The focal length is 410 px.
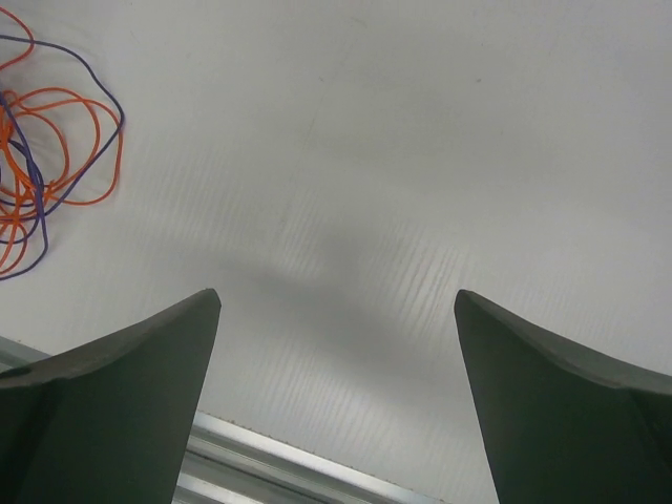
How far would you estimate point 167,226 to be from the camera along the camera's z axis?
0.867 ft

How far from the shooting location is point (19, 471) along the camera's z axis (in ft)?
0.21

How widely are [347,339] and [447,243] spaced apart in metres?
0.09

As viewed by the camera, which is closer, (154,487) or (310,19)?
(154,487)

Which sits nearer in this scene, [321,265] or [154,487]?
[154,487]

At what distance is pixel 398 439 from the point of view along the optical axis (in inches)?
10.48

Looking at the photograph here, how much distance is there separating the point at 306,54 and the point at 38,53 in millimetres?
171

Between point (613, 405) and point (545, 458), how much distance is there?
2.9 centimetres

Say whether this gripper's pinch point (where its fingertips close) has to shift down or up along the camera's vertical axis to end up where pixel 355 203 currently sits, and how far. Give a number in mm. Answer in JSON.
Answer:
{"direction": "up", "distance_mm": 46}

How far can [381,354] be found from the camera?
0.27m

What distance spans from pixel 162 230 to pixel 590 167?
0.28 m

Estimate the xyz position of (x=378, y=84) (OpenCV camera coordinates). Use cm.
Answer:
(2.5, -10.6, 27.0)

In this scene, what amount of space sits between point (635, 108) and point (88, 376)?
335 millimetres

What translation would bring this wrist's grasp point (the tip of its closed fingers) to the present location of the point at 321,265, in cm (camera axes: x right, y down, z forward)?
(-1.0, -0.7, 11.7)

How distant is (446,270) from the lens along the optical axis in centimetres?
26.8

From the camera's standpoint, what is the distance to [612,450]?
6.6cm

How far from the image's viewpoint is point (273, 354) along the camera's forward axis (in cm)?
26.5

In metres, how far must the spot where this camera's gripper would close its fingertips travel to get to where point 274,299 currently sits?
0.12

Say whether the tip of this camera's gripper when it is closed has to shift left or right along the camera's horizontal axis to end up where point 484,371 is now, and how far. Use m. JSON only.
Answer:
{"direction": "right", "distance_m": 0.045}

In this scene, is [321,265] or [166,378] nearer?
[166,378]

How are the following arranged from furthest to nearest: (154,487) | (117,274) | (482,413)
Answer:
(117,274)
(482,413)
(154,487)

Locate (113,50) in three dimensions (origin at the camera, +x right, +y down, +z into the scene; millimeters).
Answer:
(-145, -126, 265)

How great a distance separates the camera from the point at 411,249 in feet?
0.88

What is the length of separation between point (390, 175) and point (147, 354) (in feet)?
0.66

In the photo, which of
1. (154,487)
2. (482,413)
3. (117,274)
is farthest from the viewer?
(117,274)

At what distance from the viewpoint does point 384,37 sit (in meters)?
0.27

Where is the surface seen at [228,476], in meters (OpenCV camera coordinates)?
(-0.072, 0.148, 0.263)
